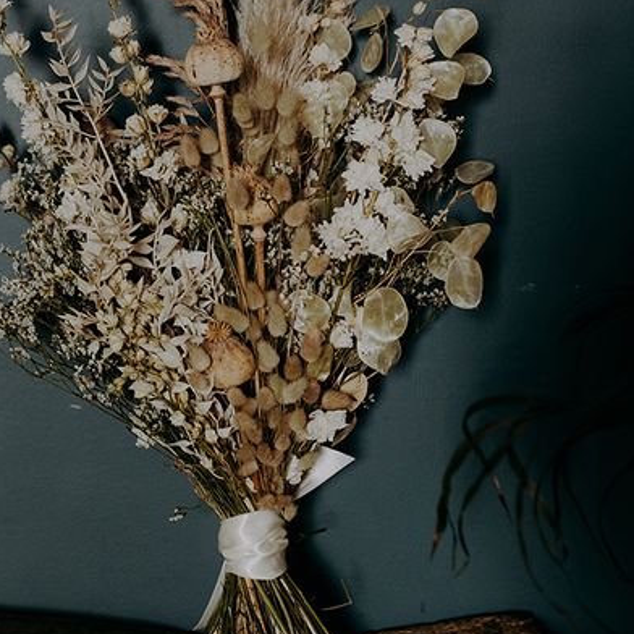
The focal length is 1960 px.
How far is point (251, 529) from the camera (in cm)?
126.2
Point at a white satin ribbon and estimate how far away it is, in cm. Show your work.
Position in the image: (266, 534)
Endpoints: (196, 629), (337, 452)
Span in the image = sqrt((337 - 196)^2 + (629 - 452)^2) = 226 px
Real span ≈ 14.6 cm
Distance from the camera = focal length * real span / span in the image = 1960 * 14.6 / 226 = 126.6 cm
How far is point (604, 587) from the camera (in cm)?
135.5
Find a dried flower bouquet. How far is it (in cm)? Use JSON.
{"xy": [238, 233], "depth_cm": 124.6}
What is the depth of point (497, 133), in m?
1.321
